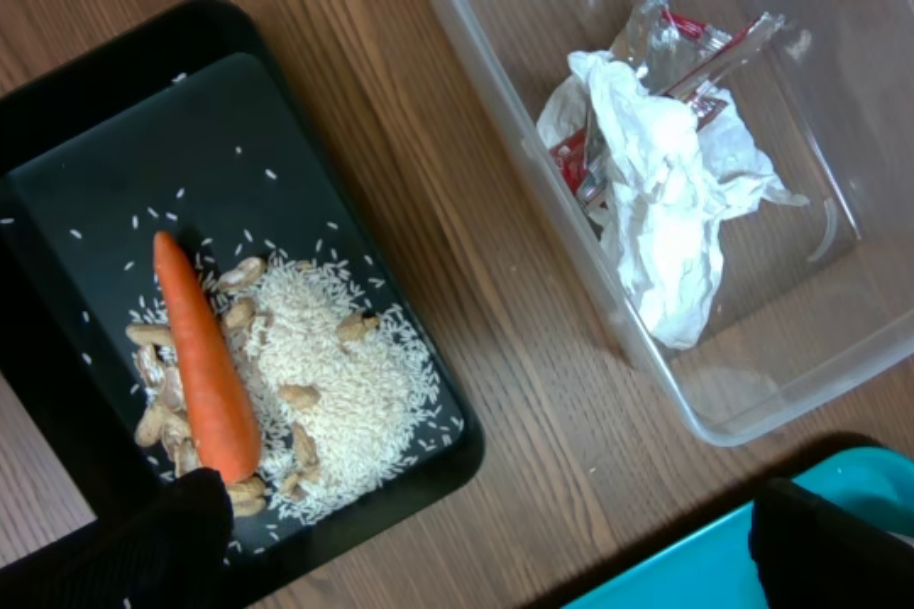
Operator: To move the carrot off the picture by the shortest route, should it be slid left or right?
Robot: Left.
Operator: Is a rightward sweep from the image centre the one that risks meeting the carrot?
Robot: No.
